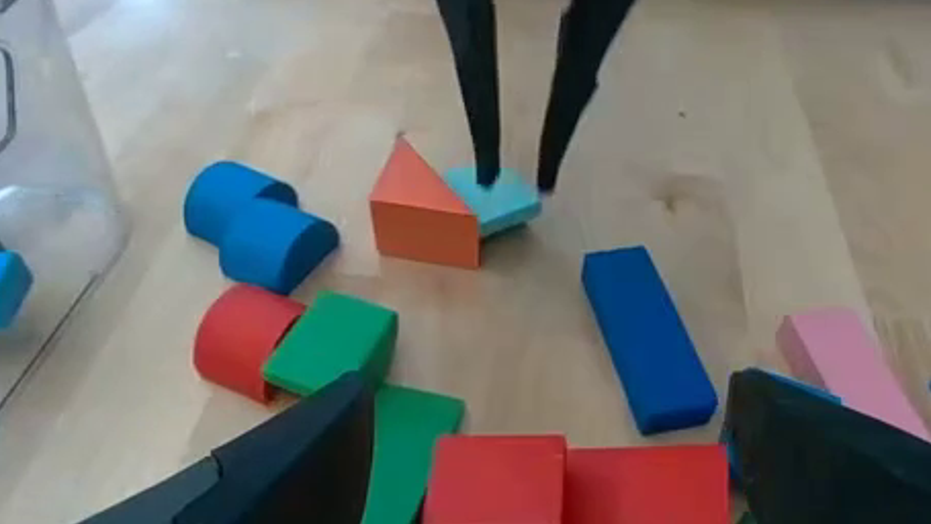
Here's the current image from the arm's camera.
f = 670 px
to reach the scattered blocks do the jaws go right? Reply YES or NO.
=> YES
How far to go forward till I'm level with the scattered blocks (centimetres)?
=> ~11.2 cm
